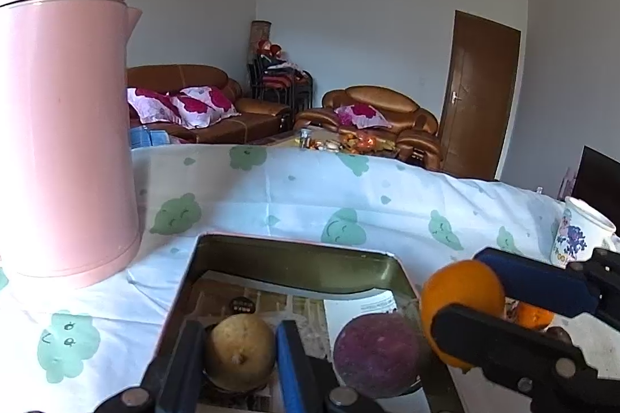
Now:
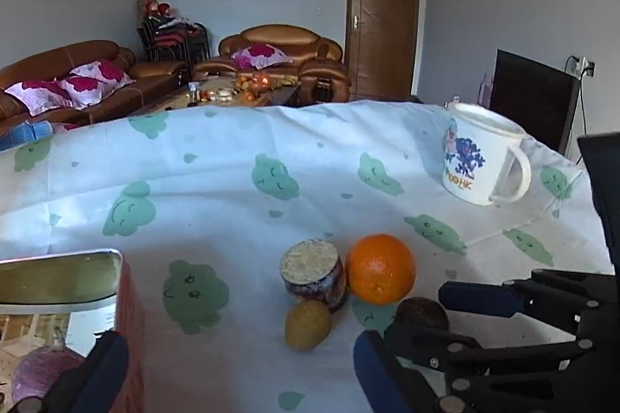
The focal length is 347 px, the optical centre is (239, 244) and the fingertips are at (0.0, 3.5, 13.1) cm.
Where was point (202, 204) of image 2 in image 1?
[399, 239]
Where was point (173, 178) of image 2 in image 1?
[372, 212]
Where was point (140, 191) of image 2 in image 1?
[350, 217]
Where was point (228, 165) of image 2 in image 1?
[412, 213]
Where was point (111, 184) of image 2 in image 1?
[323, 204]
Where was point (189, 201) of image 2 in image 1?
[389, 235]
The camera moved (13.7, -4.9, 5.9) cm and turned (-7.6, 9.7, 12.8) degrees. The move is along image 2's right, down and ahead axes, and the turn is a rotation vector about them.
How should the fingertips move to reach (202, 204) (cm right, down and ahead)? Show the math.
Match in image 1: (399, 239)
Lens distortion: too large to triangulate
Depth ~ 30.6 cm
Right of the camera = (x - centre x) * depth / focal length = (202 - 239) * 30.6 / 347 = -3.3 cm
Down from the camera = (y - centre y) * depth / focal length = (204 - 244) * 30.6 / 347 = -3.5 cm
Offset = (right, down, depth) - fingertips = (-3.3, -3.5, 30.6) - (0.0, 3.5, 13.1) = (-3.3, -7.0, 17.5) cm
Between the fingers? no
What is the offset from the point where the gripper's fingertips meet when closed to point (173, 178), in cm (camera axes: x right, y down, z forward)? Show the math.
Match in image 1: (372, 212)
Lens distortion: too large to triangulate
Depth ~ 32.5 cm
Right of the camera ~ -6.4 cm
Down from the camera ~ -6.4 cm
Offset = (right, down, depth) - fingertips = (-6.4, -6.4, 32.5) - (0.0, 3.5, 13.1) = (-6.4, -9.9, 19.4) cm
Between the fingers? no
